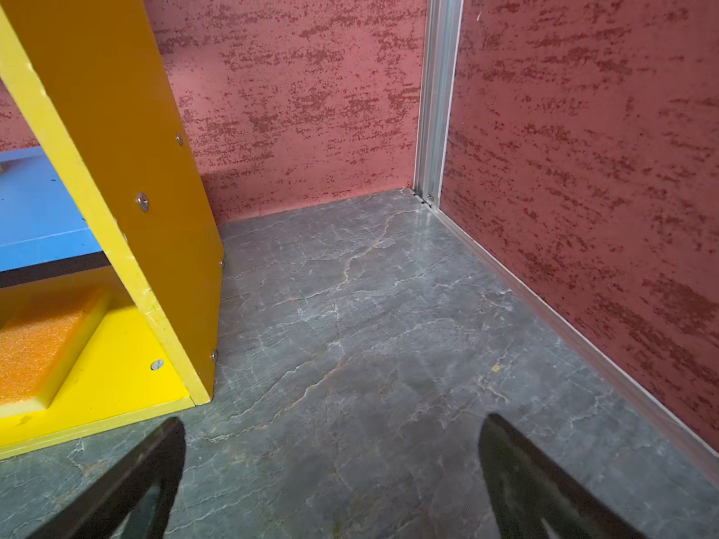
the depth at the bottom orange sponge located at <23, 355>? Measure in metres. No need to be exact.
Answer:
0.21 m
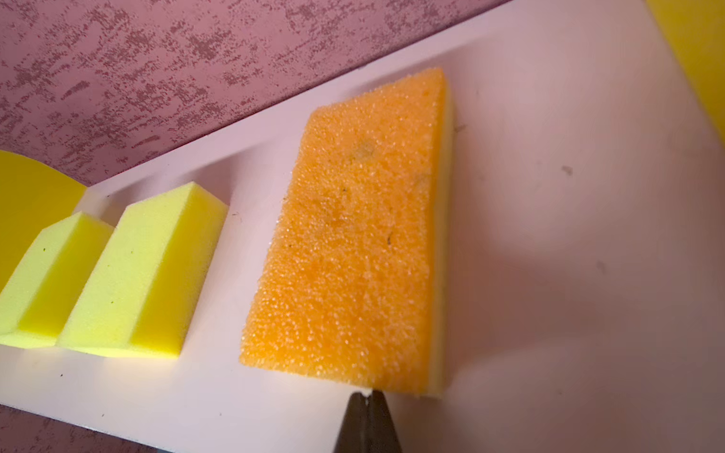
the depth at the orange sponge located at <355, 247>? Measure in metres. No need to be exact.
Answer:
0.11 m
